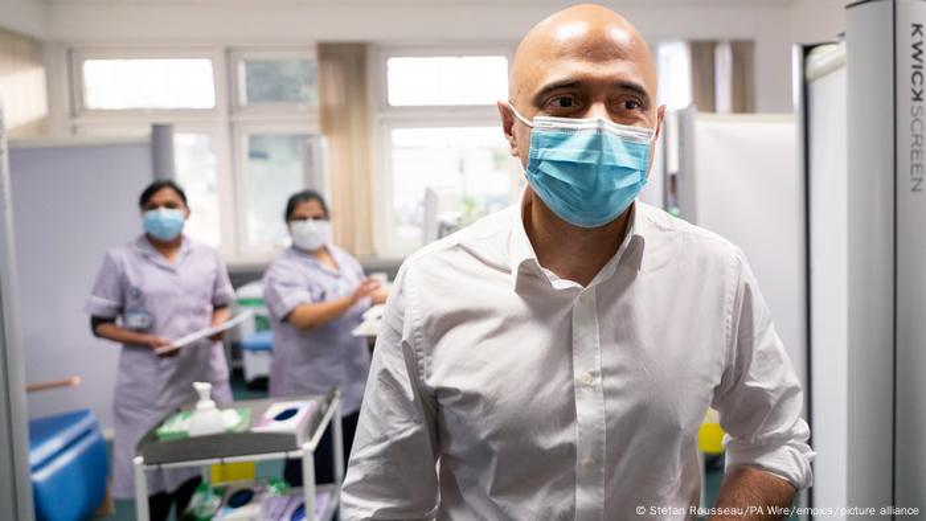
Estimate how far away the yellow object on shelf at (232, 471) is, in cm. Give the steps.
Opposite edges: (210, 474), (255, 470)
Physical size ≈ 14.6 cm
Size in the image = √((255 - 210)² + (474 - 470)²) = 45 px
Focal length ≈ 650 px
Depth = focal length · physical size / size in the image = 650 · 14.6 / 45 = 210.9 cm
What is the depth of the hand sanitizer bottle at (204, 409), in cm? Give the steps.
Opposite edges: (206, 382), (206, 434)
Physical size ≈ 14.6 cm
Size in the image = 434 - 382 = 52 px
Depth = focal length · physical size / size in the image = 650 · 14.6 / 52 = 182.5 cm
